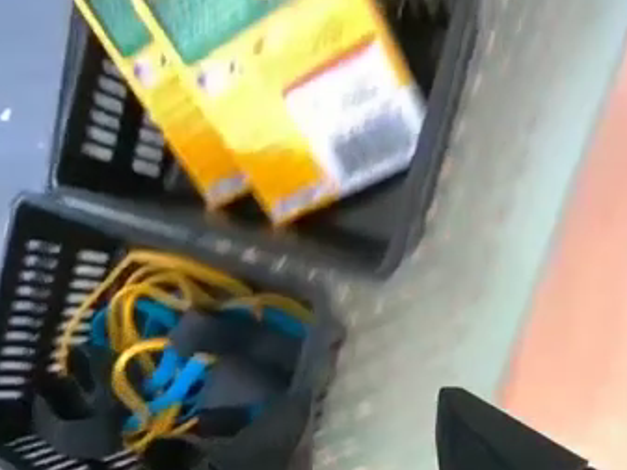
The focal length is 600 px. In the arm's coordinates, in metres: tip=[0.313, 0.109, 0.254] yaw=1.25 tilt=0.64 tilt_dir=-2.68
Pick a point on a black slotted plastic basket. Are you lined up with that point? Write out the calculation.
Black slotted plastic basket: pixel (66, 242)
Spot straight below the gripper: (554, 381)
Gap right in the image ≈ -0.181 m
Gap up in the image ≈ 0.065 m
Image right, in the arm's axes = (cos(yaw), sin(yaw)) = (cos(1.25), sin(1.25)) = (0.315, 0.949)
Image up, in the arm's axes = (-sin(yaw), cos(yaw)) = (-0.949, 0.315)
Move = gap right * image right + gap up * image up = -0.181 * (0.315, 0.949) + 0.065 * (-0.949, 0.315) = (-0.119, -0.151) m
New position = tip + move = (0.313, 0.109) + (-0.119, -0.151) = (0.194, -0.042) m
Distance to move = sqrt((-0.119)^2 + (-0.151)^2) = 0.192 m
Lined up (within 0.02 m)? 0.192 >= 0.02, so no
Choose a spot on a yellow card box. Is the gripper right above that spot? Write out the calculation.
Yellow card box: pixel (278, 34)
Spot straight below the gripper: (554, 381)
Gap right in the image ≈ -0.056 m
Gap up in the image ≈ 0.117 m
Image right, in the arm's axes = (cos(yaw), sin(yaw)) = (cos(1.25), sin(1.25)) = (0.315, 0.949)
Image up, in the arm's axes = (-sin(yaw), cos(yaw)) = (-0.949, 0.315)
Move = gap right * image right + gap up * image up = -0.056 * (0.315, 0.949) + 0.117 * (-0.949, 0.315) = (-0.129, -0.016) m
New position = tip + move = (0.313, 0.109) + (-0.129, -0.016) = (0.184, 0.093) m
Distance to move = sqrt((-0.129)^2 + (-0.016)^2) = 0.130 m
Lined up (within 0.02 m)? 0.130 >= 0.02, so no
